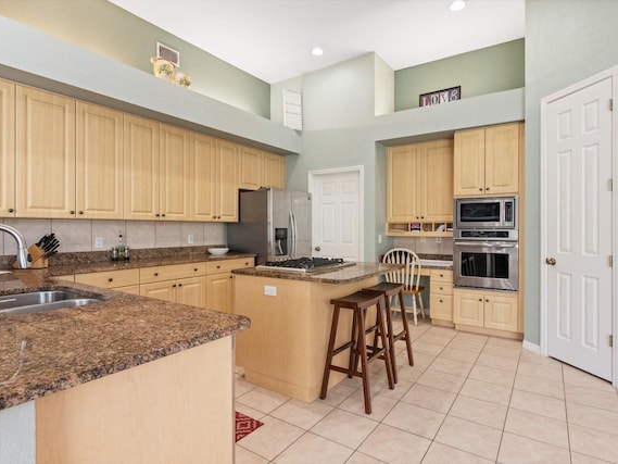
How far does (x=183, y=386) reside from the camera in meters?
1.12

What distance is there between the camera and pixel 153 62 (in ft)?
13.1

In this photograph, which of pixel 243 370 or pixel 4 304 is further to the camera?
pixel 243 370

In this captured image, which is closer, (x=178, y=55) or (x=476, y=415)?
(x=476, y=415)

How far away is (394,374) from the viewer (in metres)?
2.78

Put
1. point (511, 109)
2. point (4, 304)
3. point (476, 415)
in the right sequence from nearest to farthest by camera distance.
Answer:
1. point (4, 304)
2. point (476, 415)
3. point (511, 109)

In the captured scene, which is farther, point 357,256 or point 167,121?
point 357,256

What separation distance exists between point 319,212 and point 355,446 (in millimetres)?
3653

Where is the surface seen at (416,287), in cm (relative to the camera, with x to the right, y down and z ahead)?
(141, 72, 443)

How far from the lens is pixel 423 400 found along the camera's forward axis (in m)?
2.50

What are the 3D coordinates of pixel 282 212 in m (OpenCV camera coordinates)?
(-0.35, -0.27, 4.73)

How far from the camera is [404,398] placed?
2.54m

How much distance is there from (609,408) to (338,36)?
182 inches

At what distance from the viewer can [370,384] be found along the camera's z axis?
9.12 ft

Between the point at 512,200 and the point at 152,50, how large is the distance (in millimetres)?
4602

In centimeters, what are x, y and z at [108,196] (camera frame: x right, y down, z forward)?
(-197, -35, 348)

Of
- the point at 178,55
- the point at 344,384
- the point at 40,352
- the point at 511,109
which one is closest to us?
the point at 40,352

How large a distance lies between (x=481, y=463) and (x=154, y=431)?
5.59 feet

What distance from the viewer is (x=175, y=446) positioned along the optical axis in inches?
43.2

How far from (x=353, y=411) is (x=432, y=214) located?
3.06 metres

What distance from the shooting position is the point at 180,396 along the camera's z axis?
1.11 metres

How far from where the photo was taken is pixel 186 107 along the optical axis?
12.5 ft

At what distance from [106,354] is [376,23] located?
448cm
